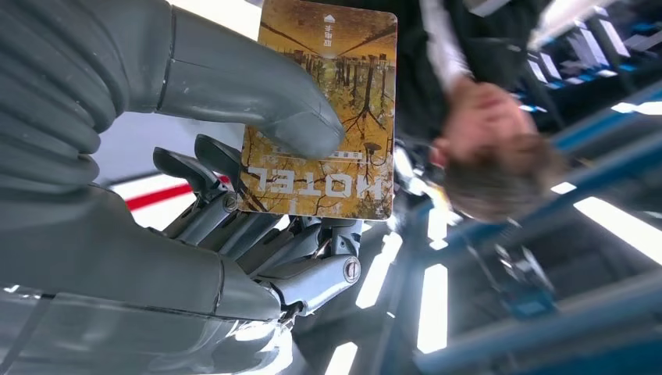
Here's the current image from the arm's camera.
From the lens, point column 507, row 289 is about 2.03m away.
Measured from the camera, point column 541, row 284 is 1.93m away.
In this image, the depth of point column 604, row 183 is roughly 3.30m.
